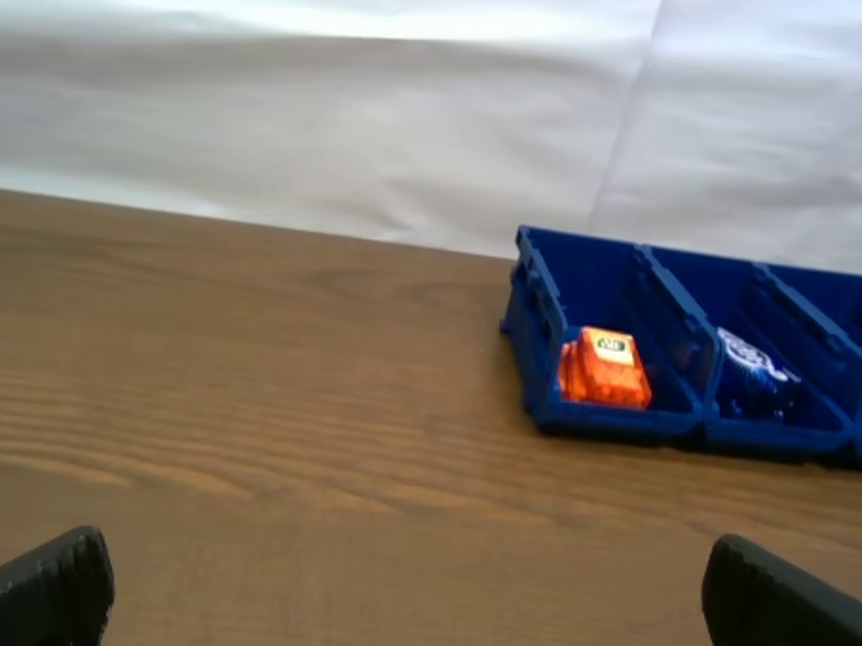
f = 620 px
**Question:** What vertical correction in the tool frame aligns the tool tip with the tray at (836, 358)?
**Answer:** Move the gripper 10.9 centimetres down.

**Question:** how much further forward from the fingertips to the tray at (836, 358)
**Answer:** The tray at (836, 358): 29.3 centimetres.

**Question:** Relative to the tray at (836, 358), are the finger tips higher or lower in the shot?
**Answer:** The finger tips are lower in the shot.

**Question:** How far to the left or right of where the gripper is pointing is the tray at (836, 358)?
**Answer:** Approximately 26.4 centimetres to the right.

